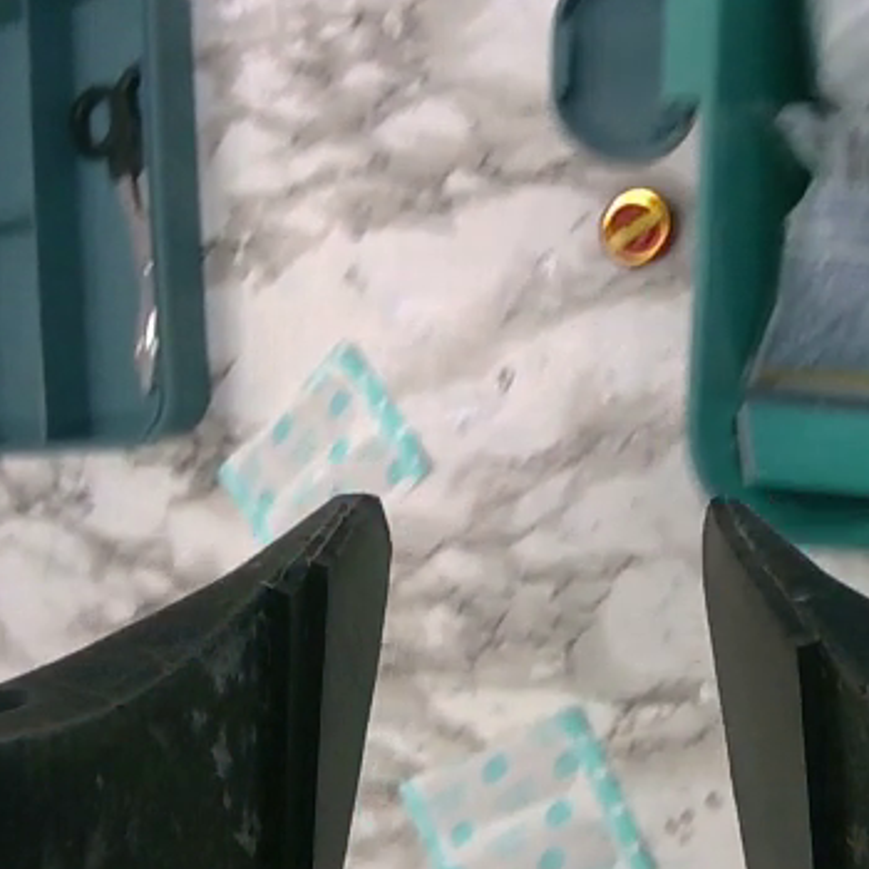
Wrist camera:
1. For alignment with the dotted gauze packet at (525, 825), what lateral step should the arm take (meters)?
It comes to 0.014 m left.
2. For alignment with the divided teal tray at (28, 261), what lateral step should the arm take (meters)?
It comes to 0.260 m left.
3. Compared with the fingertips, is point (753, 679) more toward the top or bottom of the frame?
Point (753, 679) is closer to the bottom edge than the fingertips.
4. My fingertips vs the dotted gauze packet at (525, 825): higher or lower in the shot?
In the shot, the fingertips appear higher than the dotted gauze packet at (525, 825).
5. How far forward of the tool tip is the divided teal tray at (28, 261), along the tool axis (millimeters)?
That'd be 271 mm.
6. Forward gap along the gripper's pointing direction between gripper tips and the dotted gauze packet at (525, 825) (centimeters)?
Roughly 3.0 cm ahead of the tips.
